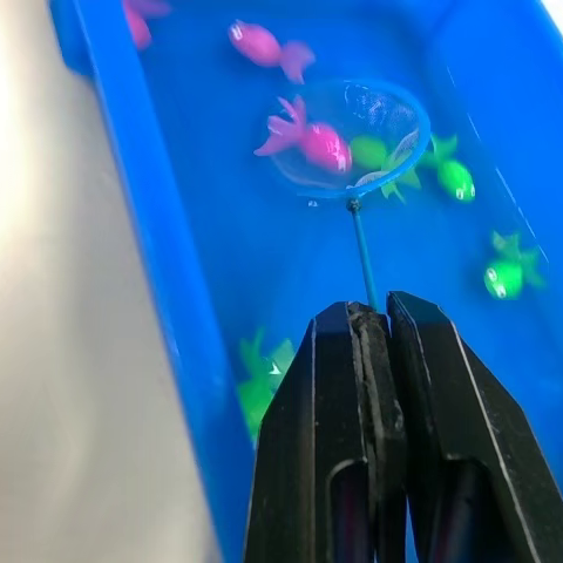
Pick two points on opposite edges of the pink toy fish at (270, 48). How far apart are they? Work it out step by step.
Actual size: about 3.6 cm
Endpoints: (229, 28), (306, 66)
Size in the image = sqrt((306 - 229)^2 + (66 - 28)^2) = 86 px
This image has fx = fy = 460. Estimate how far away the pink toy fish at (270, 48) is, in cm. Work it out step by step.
Distance = focal length * actual size / size in the image = 460 * 3.6 / 86 = 19.3 cm
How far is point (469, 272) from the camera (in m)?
0.21
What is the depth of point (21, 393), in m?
0.14
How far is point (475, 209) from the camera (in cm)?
22.9
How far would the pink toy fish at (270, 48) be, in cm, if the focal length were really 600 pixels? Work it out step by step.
Distance = focal length * actual size / size in the image = 600 * 3.6 / 86 = 25.1 cm
